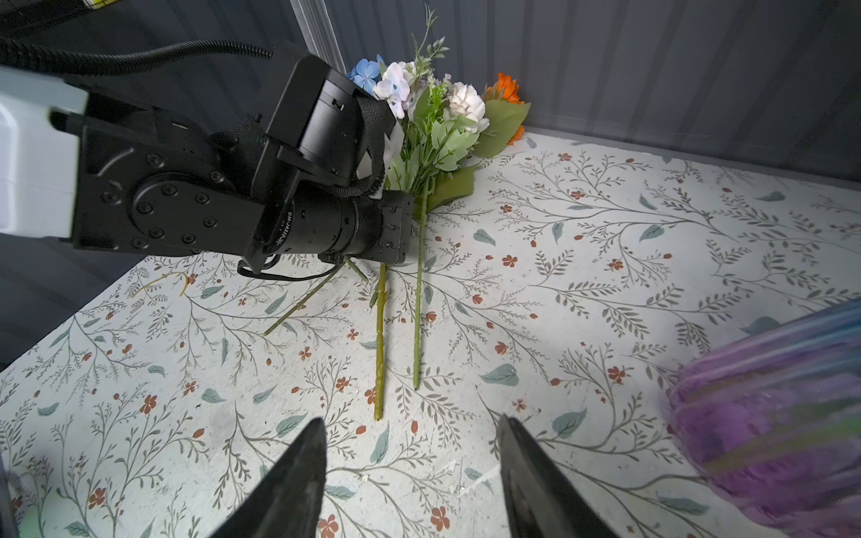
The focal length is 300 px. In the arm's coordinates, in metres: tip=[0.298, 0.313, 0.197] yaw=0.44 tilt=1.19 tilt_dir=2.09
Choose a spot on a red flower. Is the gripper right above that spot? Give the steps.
Red flower: at (437, 520)
Going straight down, the gripper lands at: (454, 498)
Gap right in the image ~ -0.014 m
Gap up in the image ~ -0.012 m
Image right, in the arm's axes = (cos(yaw), sin(yaw)) = (cos(0.44), sin(0.44)) = (0.905, 0.426)
Image up, in the arm's axes = (-sin(yaw), cos(yaw)) = (-0.426, 0.905)
Move = gap right * image right + gap up * image up = -0.014 * (0.905, 0.426) + (-0.012) * (-0.426, 0.905) = (-0.008, -0.017) m
Target = tip + move = (0.298, 0.313) + (-0.008, -0.017) = (0.290, 0.296) m
Length of the move = sqrt((-0.008)**2 + (-0.017)**2) = 0.019 m
Lined up (within 0.02 m)? 0.019 < 0.02, so yes
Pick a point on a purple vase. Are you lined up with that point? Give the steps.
Purple vase: at (767, 400)
Going straight down, the gripper lands at: (454, 498)
Gap right in the image ~ 0.189 m
Gap up in the image ~ 0.034 m
Image right, in the arm's axes = (cos(yaw), sin(yaw)) = (cos(0.44), sin(0.44)) = (0.905, 0.426)
Image up, in the arm's axes = (-sin(yaw), cos(yaw)) = (-0.426, 0.905)
Move = gap right * image right + gap up * image up = 0.189 * (0.905, 0.426) + 0.034 * (-0.426, 0.905) = (0.157, 0.111) m
Target = tip + move = (0.298, 0.313) + (0.157, 0.111) = (0.455, 0.424) m
Length of the move = sqrt(0.157**2 + 0.111**2) = 0.192 m
Lined up (within 0.02 m)? 0.192 >= 0.02, so no
